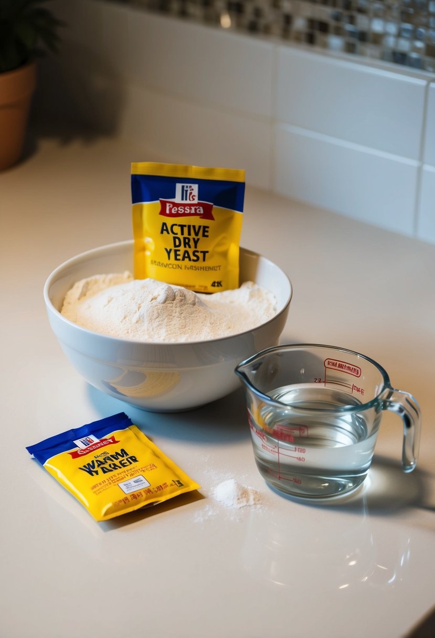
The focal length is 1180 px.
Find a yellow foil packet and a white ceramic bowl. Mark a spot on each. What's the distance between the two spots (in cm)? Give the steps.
Yellow foil packet: pixel (112, 467), depth ≈ 87.3 cm
White ceramic bowl: pixel (160, 361), depth ≈ 87.4 cm
Difference across the image ≈ 8.6 cm
Depth difference = 87.4 - 87.3 = 0.1 cm
Distance = √(difference across the image² + depth difference²) = √(8.6² + 0.1²) = 8.6 cm
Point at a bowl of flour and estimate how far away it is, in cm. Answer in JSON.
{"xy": [162, 327], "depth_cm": 91.0}
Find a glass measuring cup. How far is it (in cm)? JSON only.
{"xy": [321, 416], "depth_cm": 82.8}
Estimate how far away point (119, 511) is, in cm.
83.7
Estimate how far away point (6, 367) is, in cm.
102.0
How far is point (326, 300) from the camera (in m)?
1.13
